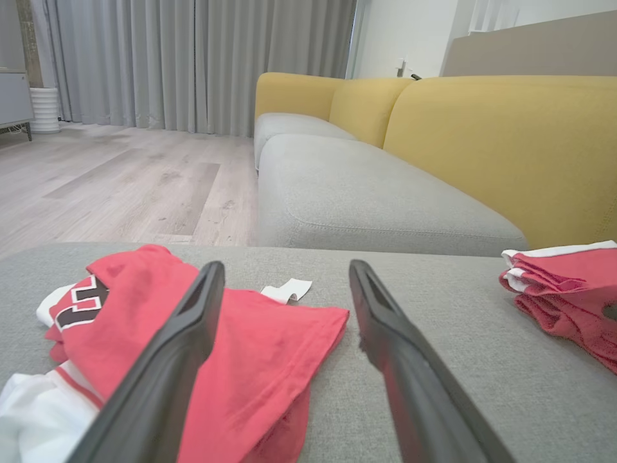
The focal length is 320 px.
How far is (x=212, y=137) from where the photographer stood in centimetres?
310.1

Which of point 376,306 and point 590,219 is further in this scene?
point 590,219

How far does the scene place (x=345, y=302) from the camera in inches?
11.54

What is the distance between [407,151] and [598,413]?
50.17 inches

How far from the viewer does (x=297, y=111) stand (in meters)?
2.74

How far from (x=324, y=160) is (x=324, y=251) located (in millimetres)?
596

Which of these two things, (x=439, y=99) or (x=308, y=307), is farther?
(x=439, y=99)

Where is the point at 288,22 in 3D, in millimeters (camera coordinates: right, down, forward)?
(-201, -2046, 3122)

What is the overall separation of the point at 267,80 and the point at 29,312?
285.3 centimetres

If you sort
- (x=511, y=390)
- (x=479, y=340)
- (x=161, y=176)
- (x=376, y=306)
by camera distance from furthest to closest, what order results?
(x=161, y=176) > (x=479, y=340) > (x=511, y=390) > (x=376, y=306)

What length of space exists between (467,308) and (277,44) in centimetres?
350.0

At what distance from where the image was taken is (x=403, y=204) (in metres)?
0.69

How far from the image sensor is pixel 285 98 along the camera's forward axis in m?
2.73

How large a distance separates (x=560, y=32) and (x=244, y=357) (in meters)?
1.45

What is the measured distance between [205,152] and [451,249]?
2.30 metres

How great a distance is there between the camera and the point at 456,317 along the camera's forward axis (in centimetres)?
29.2

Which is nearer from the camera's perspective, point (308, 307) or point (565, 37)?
point (308, 307)

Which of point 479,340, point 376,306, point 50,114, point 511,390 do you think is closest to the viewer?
point 376,306

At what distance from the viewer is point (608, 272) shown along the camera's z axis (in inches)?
10.74

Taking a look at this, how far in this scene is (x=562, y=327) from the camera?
0.27 meters

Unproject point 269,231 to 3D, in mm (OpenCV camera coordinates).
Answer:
(-85, 0, 678)

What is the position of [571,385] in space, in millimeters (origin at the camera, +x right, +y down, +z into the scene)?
(195, 114, 233)

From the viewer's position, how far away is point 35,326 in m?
0.22
